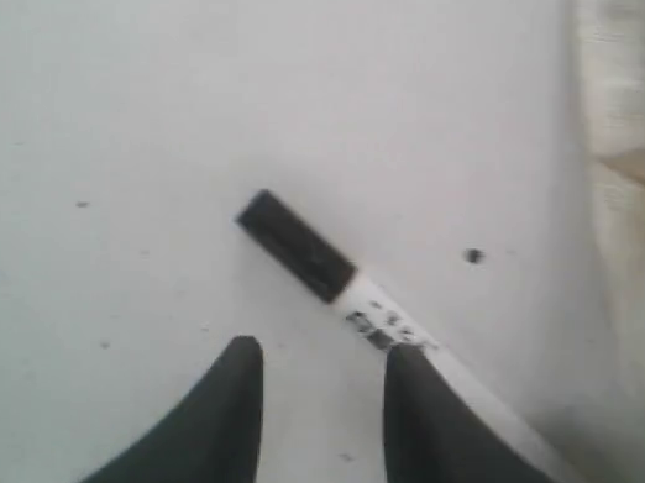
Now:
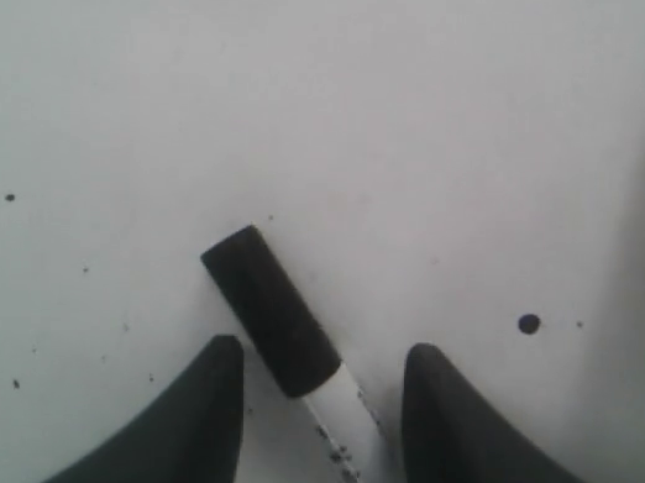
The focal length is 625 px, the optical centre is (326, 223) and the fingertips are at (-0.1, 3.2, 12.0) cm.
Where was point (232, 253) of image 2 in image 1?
[256, 212]
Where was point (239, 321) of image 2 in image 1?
[272, 259]
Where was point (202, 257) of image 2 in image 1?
[234, 219]
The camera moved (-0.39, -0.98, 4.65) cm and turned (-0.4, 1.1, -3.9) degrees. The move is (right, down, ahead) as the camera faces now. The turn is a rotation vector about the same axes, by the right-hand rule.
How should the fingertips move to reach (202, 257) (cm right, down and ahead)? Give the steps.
Match in image 1: (234, 219)
Lens distortion: small
Corrected for the turn = (234, 219) rotated by (0.4, -1.1, 3.9) degrees = (222, 208)
Disparity in y = 208 - 257 = -49 px
Pixels from centre = 208 - 223 = -15 px
Depth = (focal length * move down - pixels from centre * move ahead) / disparity = (625 * (-0.98) - (-15) * 4.65) / (-49) = (-612.5 - (-69.75)) / (-49) = -542.75 / (-49) = 11.1 cm
Right of the camera = (x - centre x) * depth / focal length = (202 - 326) * 11.1 / 625 = -2.2 cm
Down from the camera = (y - centre y) * depth / focal length = (257 - 223) * 11.1 / 625 = 0.6 cm
From the fingertips = (right, down, depth) - fingertips = (-2.2, 0.6, 11.1) - (-0.1, 3.2, 12.0) = (-2.1, -2.6, -0.9) cm
Between the fingers? no
